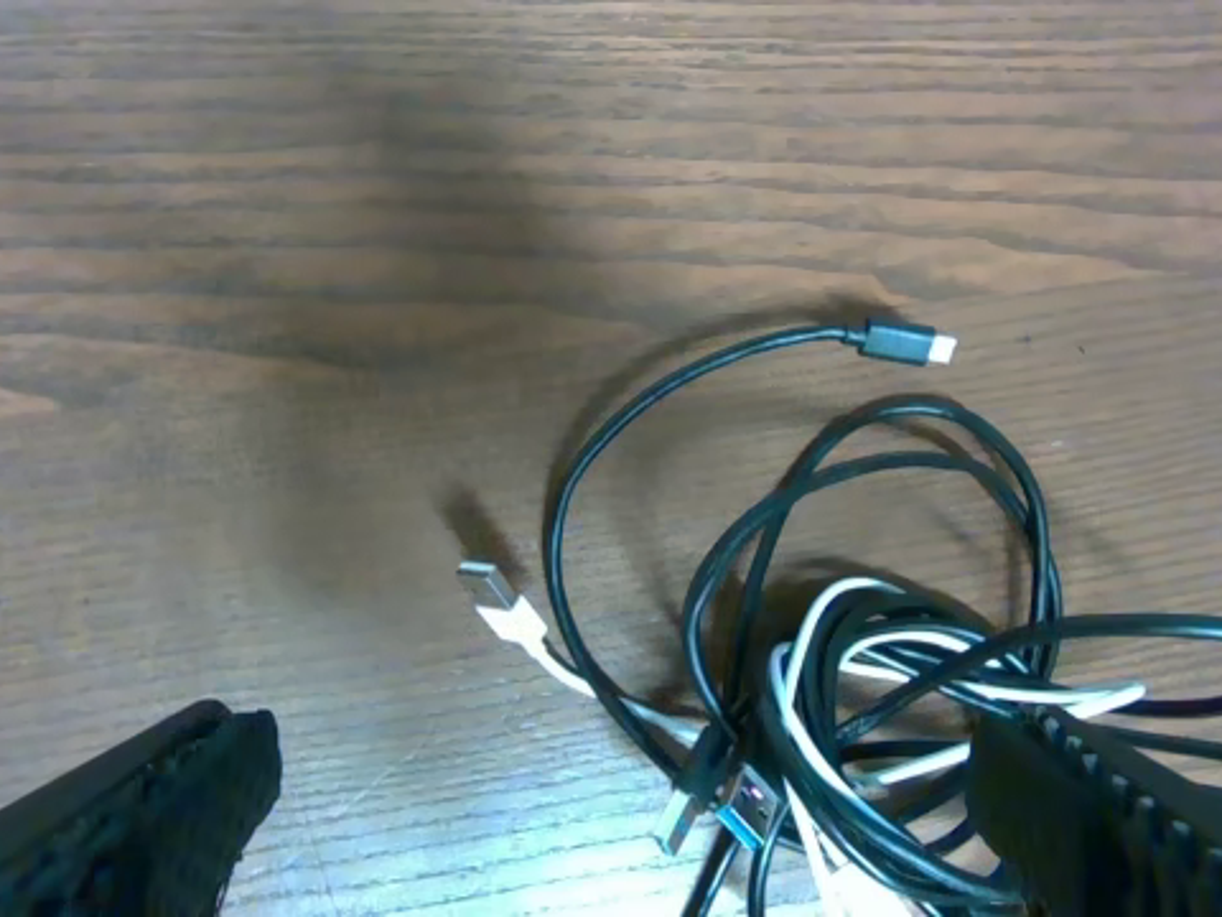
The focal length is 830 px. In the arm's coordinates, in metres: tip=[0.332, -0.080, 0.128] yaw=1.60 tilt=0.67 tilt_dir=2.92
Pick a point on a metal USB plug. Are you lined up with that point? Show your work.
Metal USB plug: at (490, 587)
Spot straight below the gripper: (527, 673)
Gap right in the image ≈ -0.012 m
Gap up in the image ≈ 0.022 m
Image right, in the arm's axes = (cos(yaw), sin(yaw)) = (cos(1.60), sin(1.60)) = (-0.029, 1.000)
Image up, in the arm's axes = (-sin(yaw), cos(yaw)) = (-1.000, -0.029)
Move = gap right × image right + gap up × image up = -0.012 × (-0.029, 1.000) + 0.022 × (-1.000, -0.029) = (-0.022, -0.013) m
Goal = tip + move = (0.332, -0.080) + (-0.022, -0.013) = (0.310, -0.093) m
Length of the move = √((-0.022)² + (-0.013)²) = 0.026 m
Lined up (within 0.02 m)? 0.026 ≥ 0.02, so no
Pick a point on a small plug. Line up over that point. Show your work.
Small plug: at (910, 345)
Spot straight below the gripper: (527, 673)
Gap right in the image ≈ 0.105 m
Gap up in the image ≈ 0.094 m
Image right, in the arm's axes = (cos(yaw), sin(yaw)) = (cos(1.60), sin(1.60)) = (-0.029, 1.000)
Image up, in the arm's axes = (-sin(yaw), cos(yaw)) = (-1.000, -0.029)
Move = gap right × image right + gap up × image up = 0.105 × (-0.029, 1.000) + 0.094 × (-1.000, -0.029) = (-0.097, 0.102) m
Goal = tip + move = (0.332, -0.080) + (-0.097, 0.102) = (0.235, 0.022) m
Length of the move = √((-0.097)² + 0.102²) = 0.141 m
Lined up before the move (within 0.02 m)? 0.141 ≥ 0.02, so no
